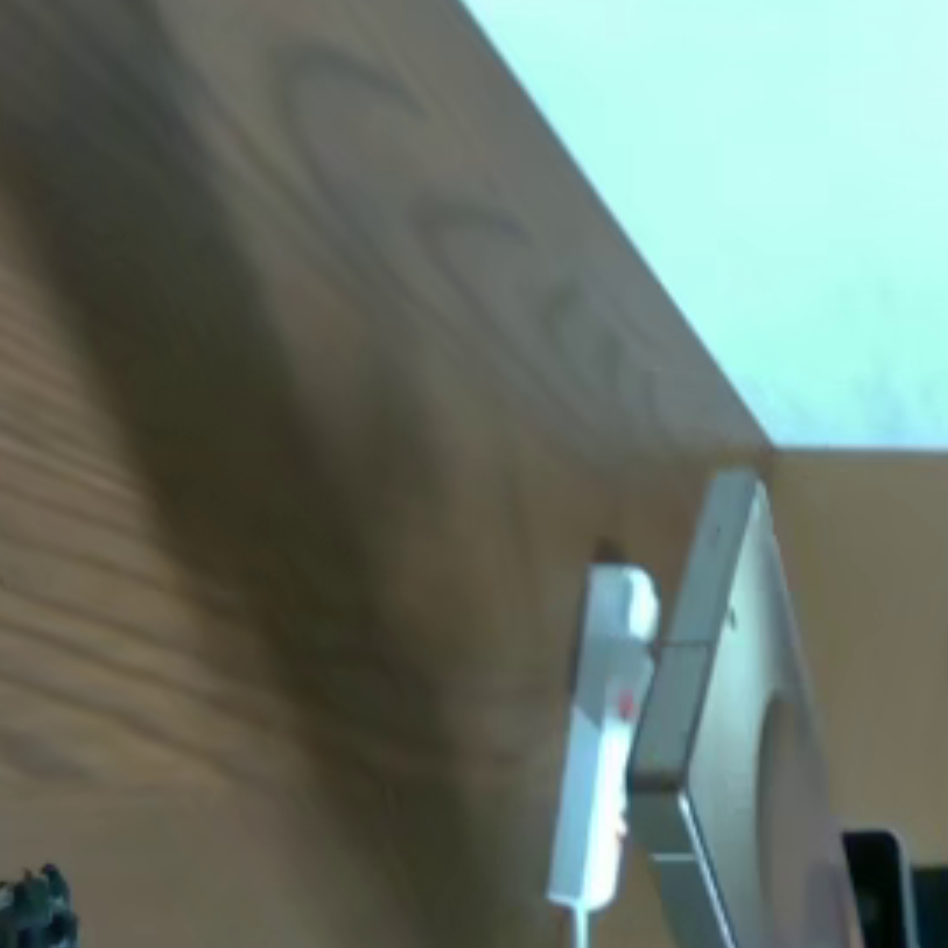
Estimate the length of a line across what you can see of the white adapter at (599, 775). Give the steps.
True size ≈ 20.9 cm
Edges: (582, 911), (627, 568)
Size in pixels = sqrt((627 - 582)^2 + (911 - 568)^2) = 346 px
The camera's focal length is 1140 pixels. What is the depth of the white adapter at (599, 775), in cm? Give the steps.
Depth = focal length * true size / size in pixels = 1140 * 20.9 / 346 = 68.9 cm
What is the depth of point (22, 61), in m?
0.297
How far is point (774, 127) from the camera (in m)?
0.589
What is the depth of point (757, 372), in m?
0.968
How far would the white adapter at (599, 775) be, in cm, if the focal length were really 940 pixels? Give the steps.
Depth = focal length * true size / size in pixels = 940 * 20.9 / 346 = 56.8 cm
